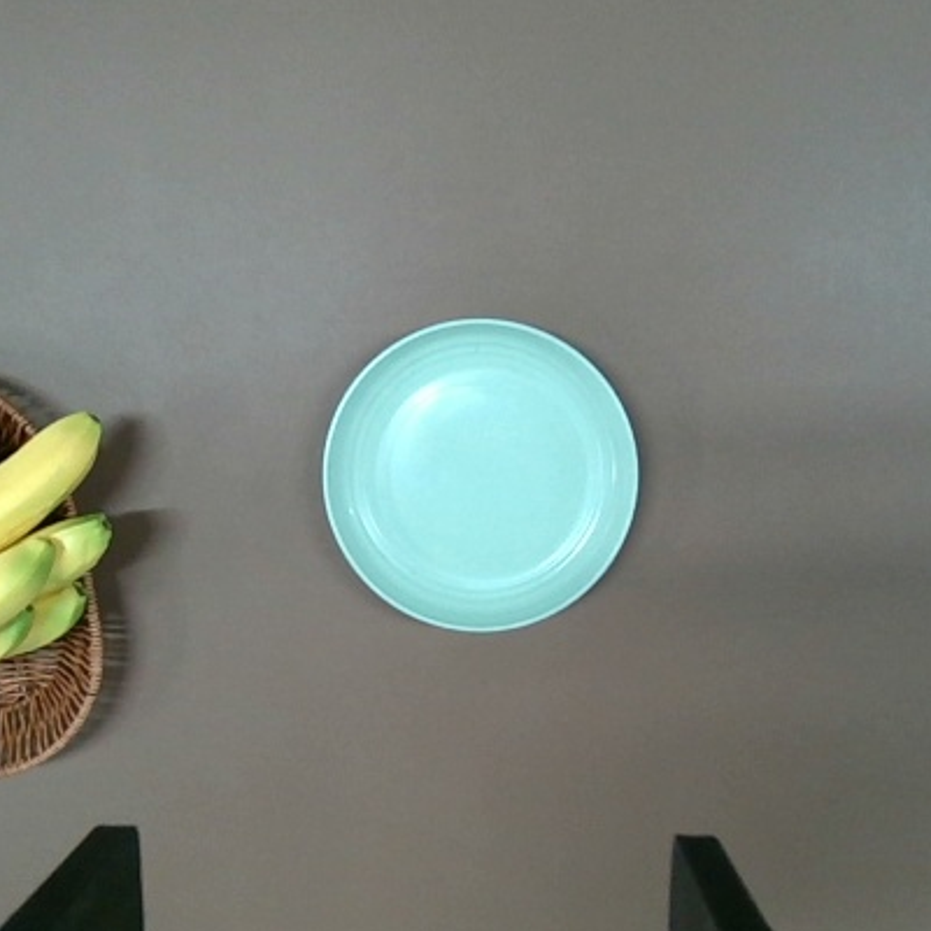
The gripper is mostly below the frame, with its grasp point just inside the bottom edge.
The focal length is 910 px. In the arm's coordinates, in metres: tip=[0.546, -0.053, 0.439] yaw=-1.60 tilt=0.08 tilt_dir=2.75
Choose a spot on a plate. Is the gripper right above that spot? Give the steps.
Plate: at (480, 464)
Where the gripper would land: (467, 530)
Error right in the image ≈ 0.009 m
Error up in the image ≈ 0.043 m
Image right, in the arm's axes = (cos(yaw), sin(yaw)) = (cos(-1.60), sin(-1.60)) = (-0.029, -1.000)
Image up, in the arm's axes = (-sin(yaw), cos(yaw)) = (1.000, -0.029)
Move = error right · image right + error up · image up = 0.009 · (-0.029, -1.000) + 0.043 · (1.000, -0.029) = (0.043, -0.010) m
New position = tip + move = (0.546, -0.053) + (0.043, -0.010) = (0.589, -0.063) m
Length of the move = √(0.043² + (-0.010)²) = 0.044 m
Lined up (within 0.02 m)? 0.044 ≥ 0.02, so no
